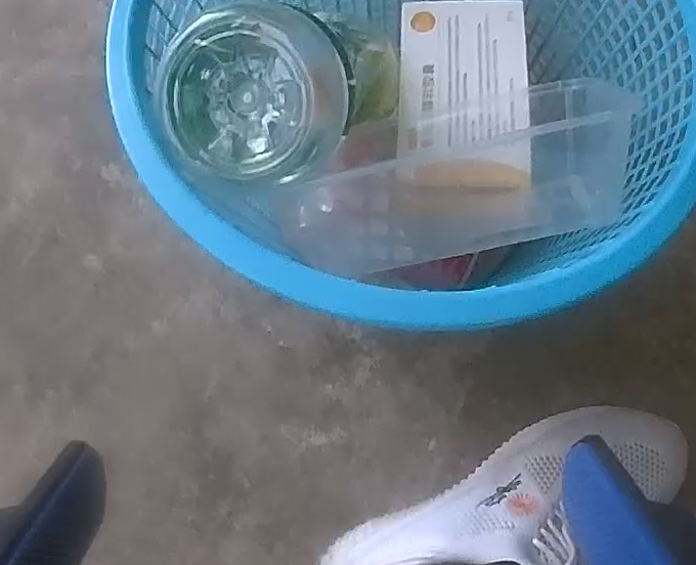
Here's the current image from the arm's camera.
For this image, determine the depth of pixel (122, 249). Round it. I'd say 42 centimeters.
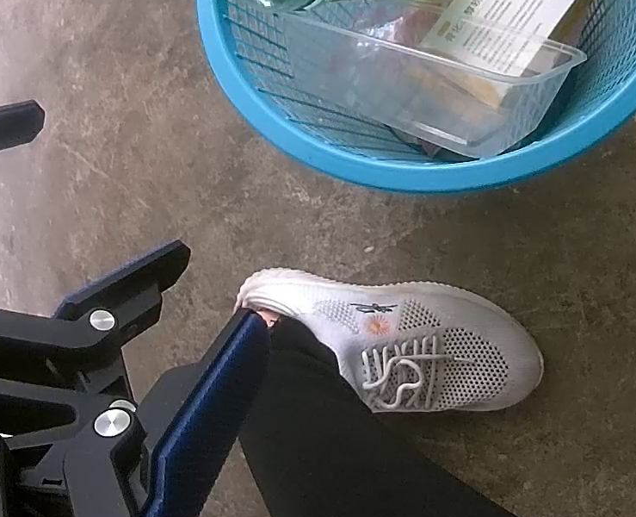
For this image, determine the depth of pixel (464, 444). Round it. I'd say 42 centimeters.
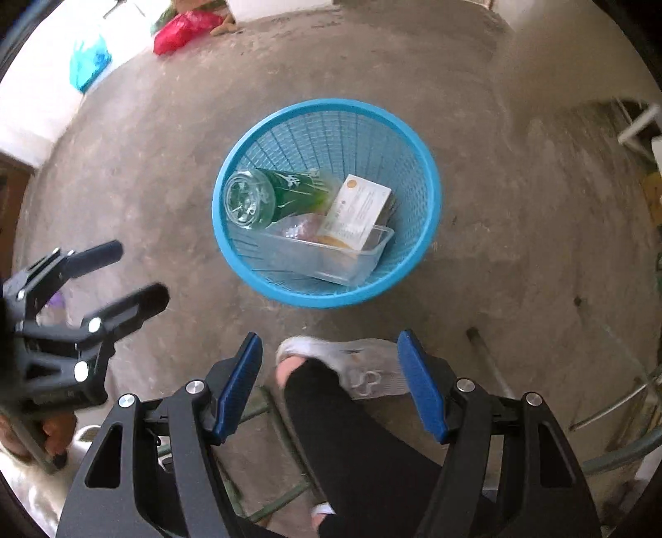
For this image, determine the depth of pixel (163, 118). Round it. I'd say 54 centimeters.
